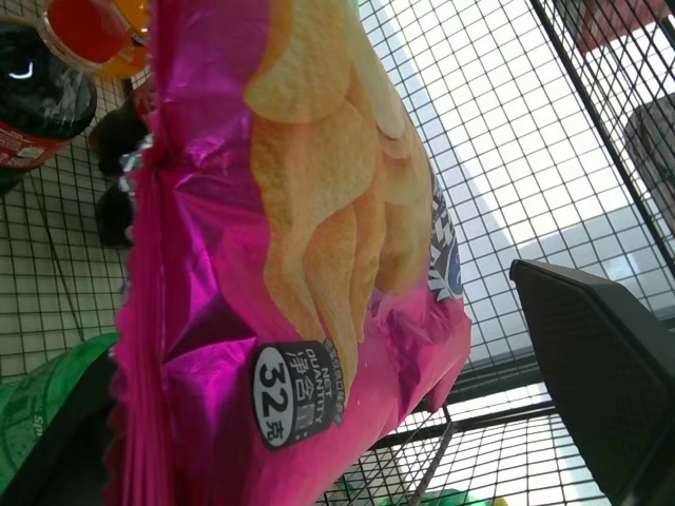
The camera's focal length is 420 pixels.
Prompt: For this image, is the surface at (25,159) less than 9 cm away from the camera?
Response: No

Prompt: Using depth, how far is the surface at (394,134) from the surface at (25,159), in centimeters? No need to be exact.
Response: 22 cm

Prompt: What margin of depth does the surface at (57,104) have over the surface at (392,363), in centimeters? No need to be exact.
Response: 10 cm

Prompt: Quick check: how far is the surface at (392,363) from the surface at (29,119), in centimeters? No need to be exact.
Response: 21 cm

